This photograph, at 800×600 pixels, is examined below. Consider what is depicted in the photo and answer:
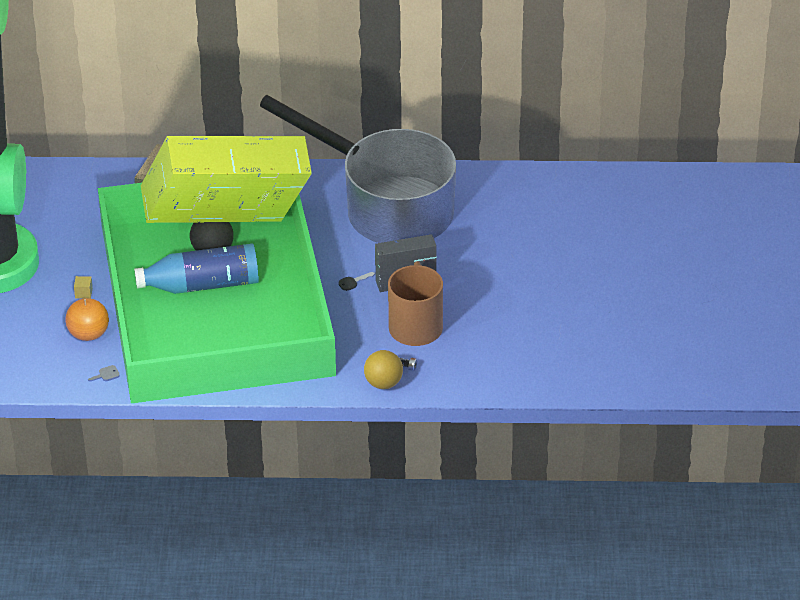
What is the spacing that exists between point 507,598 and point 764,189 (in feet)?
3.34

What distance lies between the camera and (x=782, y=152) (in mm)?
4734

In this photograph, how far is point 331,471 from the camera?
17.304 ft

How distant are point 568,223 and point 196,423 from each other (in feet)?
3.58

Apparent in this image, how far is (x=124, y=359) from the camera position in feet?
13.51

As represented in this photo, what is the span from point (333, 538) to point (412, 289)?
1.08 meters

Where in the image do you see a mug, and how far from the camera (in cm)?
[415,305], 412.3 cm

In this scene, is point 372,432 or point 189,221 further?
point 372,432

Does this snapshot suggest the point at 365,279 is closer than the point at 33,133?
Yes

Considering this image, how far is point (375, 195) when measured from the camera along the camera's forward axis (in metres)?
4.28

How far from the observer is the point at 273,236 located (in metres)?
4.36

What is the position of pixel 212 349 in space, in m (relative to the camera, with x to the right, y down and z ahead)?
(-0.275, 0.073, 4.171)

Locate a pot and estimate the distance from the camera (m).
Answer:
(389, 178), 4.455 m

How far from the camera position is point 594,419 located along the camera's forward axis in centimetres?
408.9

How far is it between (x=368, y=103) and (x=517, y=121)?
0.25 metres

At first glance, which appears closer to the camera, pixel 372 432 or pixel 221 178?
pixel 221 178

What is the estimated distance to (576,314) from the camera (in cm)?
422.5

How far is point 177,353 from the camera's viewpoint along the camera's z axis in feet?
13.67

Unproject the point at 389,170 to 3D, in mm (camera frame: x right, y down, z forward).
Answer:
(-16, -203, 4448)
